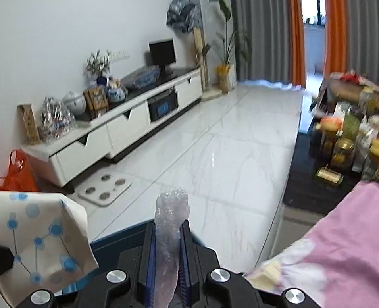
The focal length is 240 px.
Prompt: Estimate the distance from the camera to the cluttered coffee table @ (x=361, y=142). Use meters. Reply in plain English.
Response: It's roughly 0.84m from the lens.

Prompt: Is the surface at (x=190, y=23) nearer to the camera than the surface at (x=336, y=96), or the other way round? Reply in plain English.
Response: The closer one is the surface at (x=336, y=96).

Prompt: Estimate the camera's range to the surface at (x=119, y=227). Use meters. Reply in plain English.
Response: Estimated at 1.26m.

